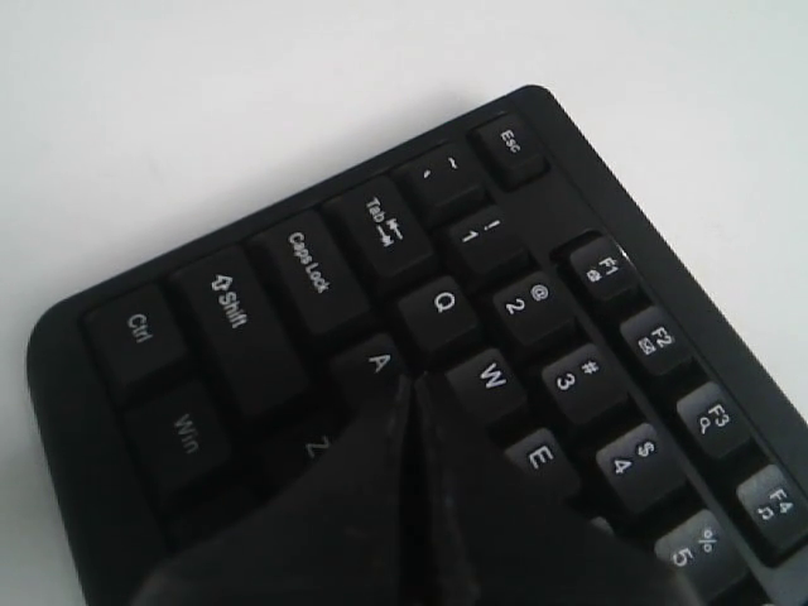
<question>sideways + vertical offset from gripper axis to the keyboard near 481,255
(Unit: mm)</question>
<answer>To center the keyboard near 481,255 on the tool axis, the gripper moves 17 millimeters to the right and 29 millimeters up.</answer>
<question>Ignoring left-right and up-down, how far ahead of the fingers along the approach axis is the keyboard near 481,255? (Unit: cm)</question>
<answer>The gripper's remaining advance to be level with the keyboard near 481,255 is 3.3 centimeters.</answer>
